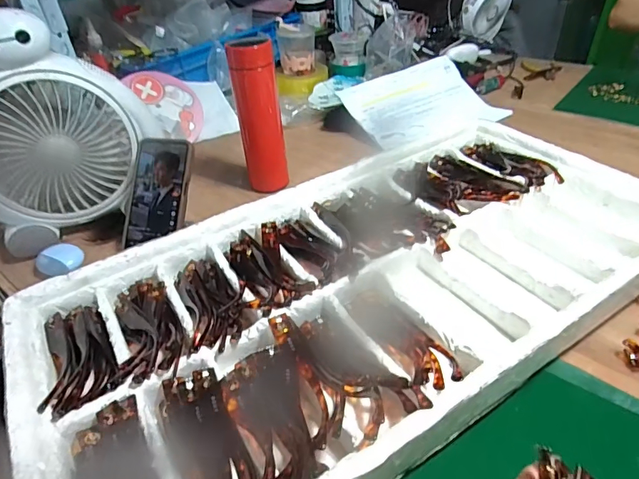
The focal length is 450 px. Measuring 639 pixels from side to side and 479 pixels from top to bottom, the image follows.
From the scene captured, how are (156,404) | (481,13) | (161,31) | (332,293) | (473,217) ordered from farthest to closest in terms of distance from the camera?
(481,13)
(161,31)
(473,217)
(332,293)
(156,404)

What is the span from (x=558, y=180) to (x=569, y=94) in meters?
0.471

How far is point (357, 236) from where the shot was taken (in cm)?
57.8

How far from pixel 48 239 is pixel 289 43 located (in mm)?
635

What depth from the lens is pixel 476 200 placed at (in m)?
0.603

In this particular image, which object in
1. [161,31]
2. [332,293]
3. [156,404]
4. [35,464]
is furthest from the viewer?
[161,31]

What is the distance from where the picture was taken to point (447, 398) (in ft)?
1.117

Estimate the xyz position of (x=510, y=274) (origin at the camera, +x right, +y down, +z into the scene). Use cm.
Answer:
(21.9, 4.0, 50.9)

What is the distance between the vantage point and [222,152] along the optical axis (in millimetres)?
915

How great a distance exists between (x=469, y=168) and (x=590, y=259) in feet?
0.751

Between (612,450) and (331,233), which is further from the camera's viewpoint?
(331,233)

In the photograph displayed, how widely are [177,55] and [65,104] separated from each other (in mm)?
418

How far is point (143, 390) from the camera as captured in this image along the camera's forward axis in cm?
38.7

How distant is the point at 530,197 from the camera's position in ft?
1.929

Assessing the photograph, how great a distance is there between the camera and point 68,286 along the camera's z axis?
1.605ft

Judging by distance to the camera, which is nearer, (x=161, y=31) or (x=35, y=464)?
(x=35, y=464)

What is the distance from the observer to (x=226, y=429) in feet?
1.174

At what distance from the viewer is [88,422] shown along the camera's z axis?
37.3cm

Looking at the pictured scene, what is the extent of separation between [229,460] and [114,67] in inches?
32.08

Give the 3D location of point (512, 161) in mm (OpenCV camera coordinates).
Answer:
(287, -116, 662)

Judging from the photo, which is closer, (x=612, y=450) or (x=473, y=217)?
(x=612, y=450)

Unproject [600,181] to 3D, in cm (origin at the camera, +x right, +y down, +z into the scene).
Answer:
(37.6, -7.8, 59.7)

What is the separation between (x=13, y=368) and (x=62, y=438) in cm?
8.6
